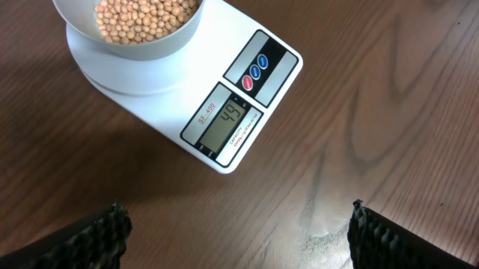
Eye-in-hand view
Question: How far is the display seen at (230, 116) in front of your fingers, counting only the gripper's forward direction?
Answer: 151 mm.

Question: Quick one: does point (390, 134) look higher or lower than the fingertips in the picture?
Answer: Higher.

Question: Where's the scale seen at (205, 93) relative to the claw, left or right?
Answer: Left.

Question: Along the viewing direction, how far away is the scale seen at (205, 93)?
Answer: 236 mm.

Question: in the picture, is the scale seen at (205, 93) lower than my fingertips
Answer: No.

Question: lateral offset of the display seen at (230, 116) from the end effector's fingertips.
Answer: Left by 11 mm.

